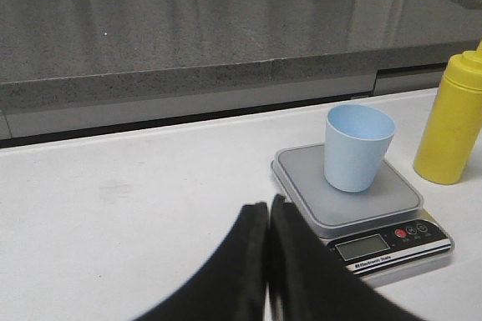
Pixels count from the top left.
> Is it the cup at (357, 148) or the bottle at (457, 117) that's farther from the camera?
The bottle
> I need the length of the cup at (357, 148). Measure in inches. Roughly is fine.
Approx. 4 in
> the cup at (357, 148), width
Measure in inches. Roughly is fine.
Approx. 3 in
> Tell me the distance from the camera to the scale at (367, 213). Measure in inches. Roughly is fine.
Approx. 18 in
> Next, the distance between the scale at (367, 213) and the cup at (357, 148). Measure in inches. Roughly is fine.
Approx. 3 in
